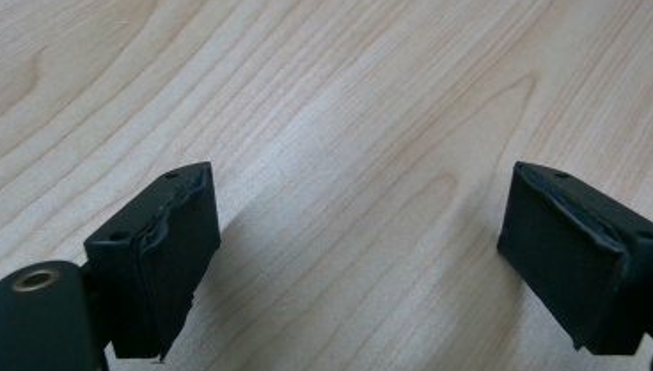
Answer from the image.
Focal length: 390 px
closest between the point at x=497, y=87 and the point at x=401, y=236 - The point at x=401, y=236.
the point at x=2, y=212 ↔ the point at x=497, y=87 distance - 15.5 centimetres.
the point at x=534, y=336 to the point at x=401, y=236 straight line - 4.2 centimetres.
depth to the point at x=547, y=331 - 9.6 centimetres.
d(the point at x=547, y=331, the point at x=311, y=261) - 6.4 centimetres.
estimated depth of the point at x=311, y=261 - 10.5 centimetres.
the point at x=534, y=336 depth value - 9.6 centimetres.
